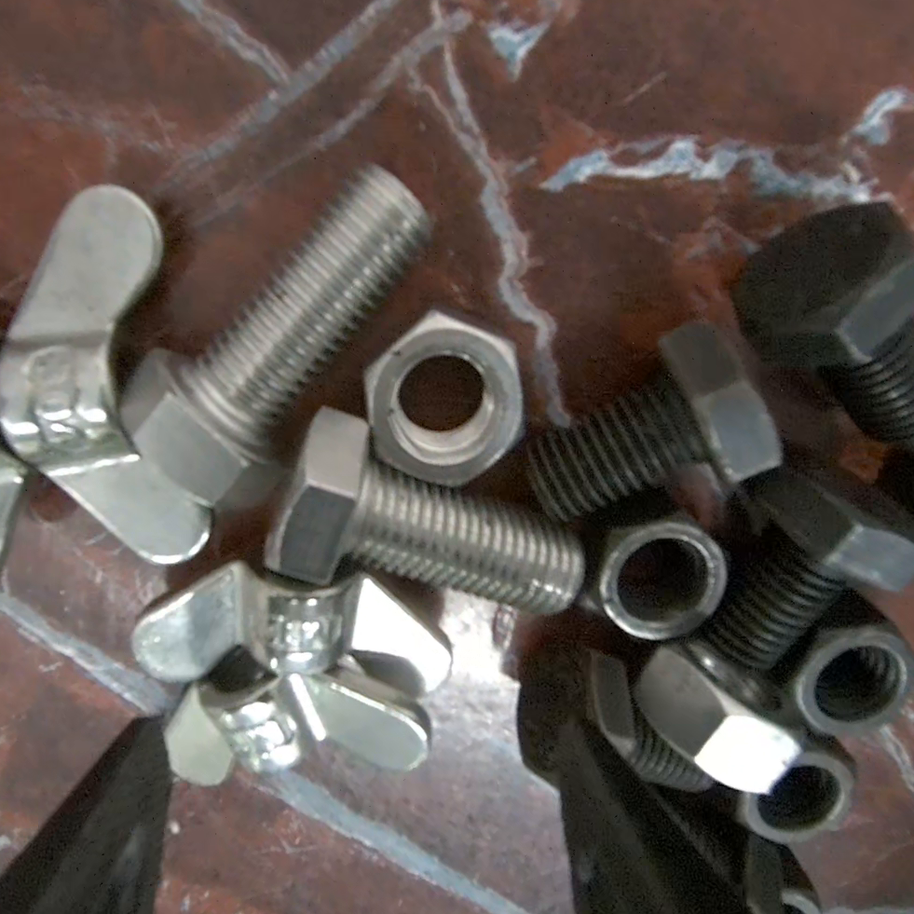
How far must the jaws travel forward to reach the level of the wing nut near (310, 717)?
1.2 centimeters.
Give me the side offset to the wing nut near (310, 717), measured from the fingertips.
0.9 centimeters left.
